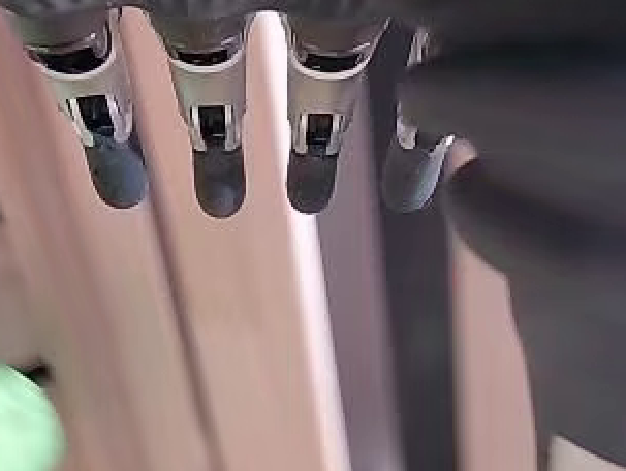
Which one is more distant from the lens: the surface at (540, 246) or the surface at (50, 261)? Tell me briefly.
The farther one is the surface at (50, 261).
Please determine how far apart the surface at (323, 9) and the surface at (569, 441) are. Measure in centimetres. Tell me briefly.
I get 6.0 cm.
Camera-wise, the surface at (118, 149) or the surface at (511, 277), which is closer? Tell me briefly.
The surface at (511, 277) is the nearer one.
Depth to the surface at (323, 9), please. Measure in centimetres. Tell me briefly.
About 8.9 cm from the camera.
